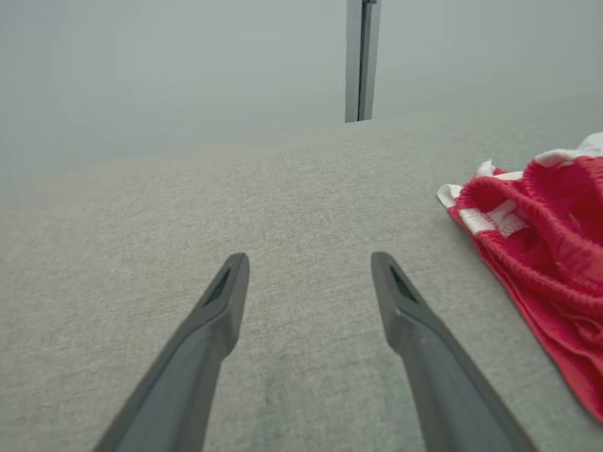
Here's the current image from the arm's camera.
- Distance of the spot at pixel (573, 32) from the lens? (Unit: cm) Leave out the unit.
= 64.6
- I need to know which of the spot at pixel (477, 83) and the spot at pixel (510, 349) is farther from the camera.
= spot at pixel (477, 83)
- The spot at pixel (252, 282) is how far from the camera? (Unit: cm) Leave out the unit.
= 17.6
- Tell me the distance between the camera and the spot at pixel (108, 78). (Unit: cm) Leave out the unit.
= 52.1
